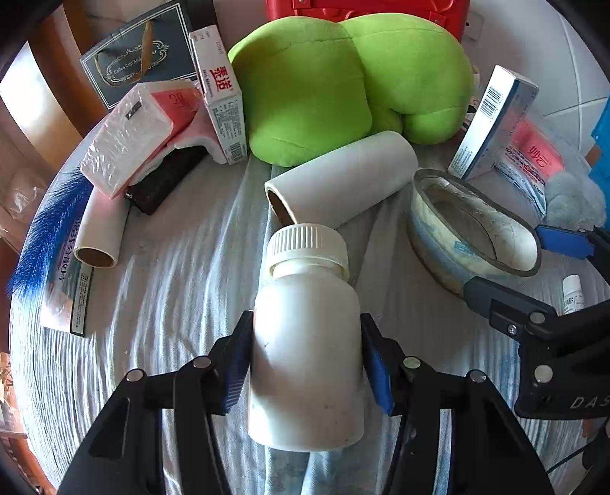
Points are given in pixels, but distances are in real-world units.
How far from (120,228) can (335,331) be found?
19.4cm

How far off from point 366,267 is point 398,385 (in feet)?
0.292

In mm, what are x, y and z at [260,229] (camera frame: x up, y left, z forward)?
(13, 31, 161)

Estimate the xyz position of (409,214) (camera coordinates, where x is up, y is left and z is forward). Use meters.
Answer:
(0.023, -0.070, 0.146)

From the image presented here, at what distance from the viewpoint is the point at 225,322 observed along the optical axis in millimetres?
134

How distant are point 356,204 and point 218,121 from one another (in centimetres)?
9.6

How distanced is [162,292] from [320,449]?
14.4 centimetres

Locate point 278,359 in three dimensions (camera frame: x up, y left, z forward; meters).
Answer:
(-0.038, 0.009, 0.073)

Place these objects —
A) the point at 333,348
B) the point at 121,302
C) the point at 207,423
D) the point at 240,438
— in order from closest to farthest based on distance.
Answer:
1. the point at 207,423
2. the point at 333,348
3. the point at 240,438
4. the point at 121,302

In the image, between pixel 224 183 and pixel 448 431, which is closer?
pixel 448 431

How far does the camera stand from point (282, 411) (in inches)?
2.67

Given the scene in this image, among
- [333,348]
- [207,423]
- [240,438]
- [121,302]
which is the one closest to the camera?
[207,423]

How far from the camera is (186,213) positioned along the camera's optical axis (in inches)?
6.78

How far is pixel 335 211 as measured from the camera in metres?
0.133

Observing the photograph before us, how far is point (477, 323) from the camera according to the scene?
12.6 centimetres

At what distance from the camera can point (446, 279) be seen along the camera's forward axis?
134mm

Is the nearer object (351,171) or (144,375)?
(144,375)

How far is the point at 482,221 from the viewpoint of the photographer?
0.152 meters

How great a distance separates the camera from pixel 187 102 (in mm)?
140

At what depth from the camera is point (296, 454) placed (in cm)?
9.7

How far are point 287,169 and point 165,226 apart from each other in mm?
110

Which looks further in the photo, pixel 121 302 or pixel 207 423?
pixel 121 302

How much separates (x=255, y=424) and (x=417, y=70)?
0.214 metres
